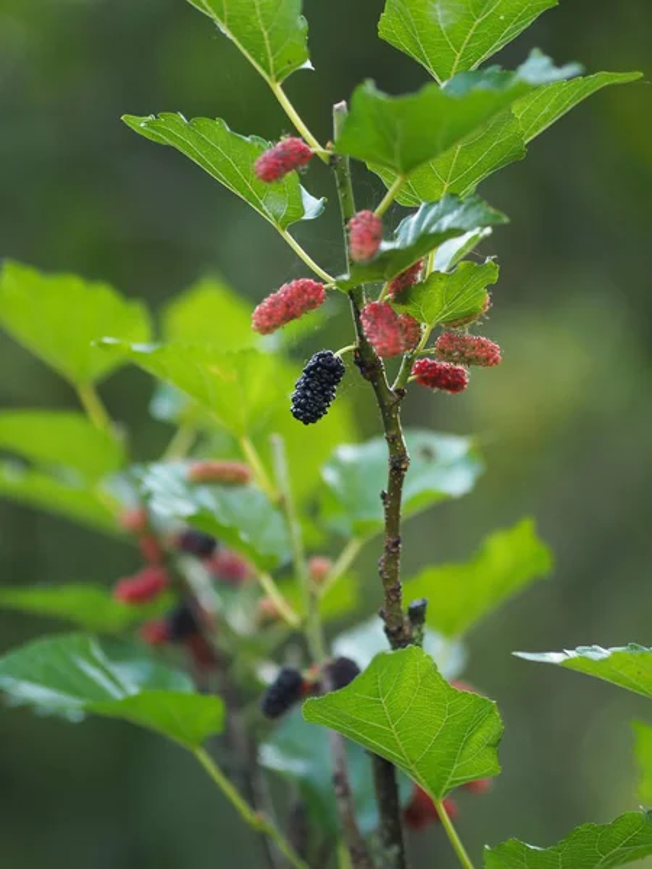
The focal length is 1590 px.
[request] How wide does the unripe red mulberry near (287, 304) measure? No need to be exact. Spell it out.
[reply] One centimetre.
[request] How long would the leaf stem near (297, 120) be if I held it up to a ruler? No need to be exact. Spell it out.
[reply] Three centimetres.
[request] How wide do my fingers need to spread to hold the dark purple berry near (316, 387)? No need to be exact. Spell it out.
[reply] One centimetre.
[request] Determine the distance from the unripe red mulberry near (287, 304) to the green leaf near (500, 139). No need to be exact. Spell it out.
[reply] Eight centimetres.
